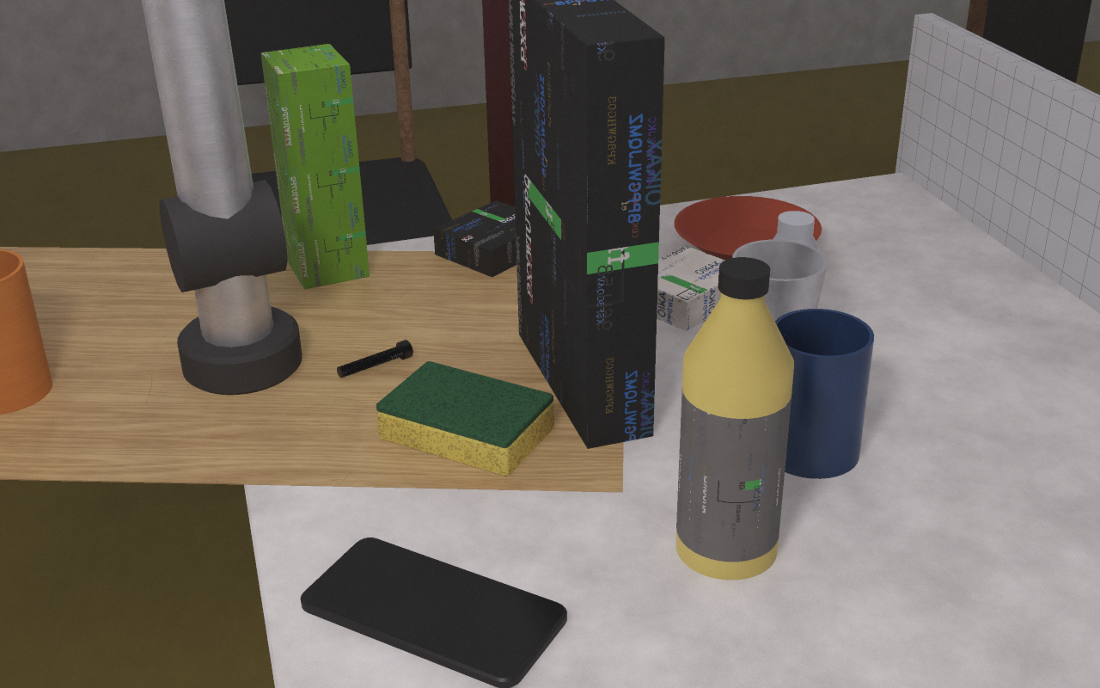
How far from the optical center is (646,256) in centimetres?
90.7

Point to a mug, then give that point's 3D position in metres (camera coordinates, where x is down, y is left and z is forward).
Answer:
(826, 390), at (0.032, -0.191, 0.900)

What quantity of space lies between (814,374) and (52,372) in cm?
62.4

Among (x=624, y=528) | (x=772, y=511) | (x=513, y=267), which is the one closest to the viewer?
(x=772, y=511)

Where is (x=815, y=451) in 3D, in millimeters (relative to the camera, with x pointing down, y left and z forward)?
(77, -189, 925)

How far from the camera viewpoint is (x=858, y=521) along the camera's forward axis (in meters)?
0.89

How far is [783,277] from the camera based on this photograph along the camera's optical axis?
42.15 inches

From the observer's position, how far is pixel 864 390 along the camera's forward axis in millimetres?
916

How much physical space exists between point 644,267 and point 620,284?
0.069 ft

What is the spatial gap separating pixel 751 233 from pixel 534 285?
332 millimetres

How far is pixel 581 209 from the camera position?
34.94 inches

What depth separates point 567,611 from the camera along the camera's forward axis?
818mm

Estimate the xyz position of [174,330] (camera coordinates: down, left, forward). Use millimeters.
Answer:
(-12, 329, 1142)

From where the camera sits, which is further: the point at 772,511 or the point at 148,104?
the point at 148,104

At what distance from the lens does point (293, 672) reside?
0.78 m

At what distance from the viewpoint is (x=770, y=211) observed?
1.31 m

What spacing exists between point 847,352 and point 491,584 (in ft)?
1.04

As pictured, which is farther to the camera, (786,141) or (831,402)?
(786,141)

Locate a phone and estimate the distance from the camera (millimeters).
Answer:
(436, 611), 807 millimeters
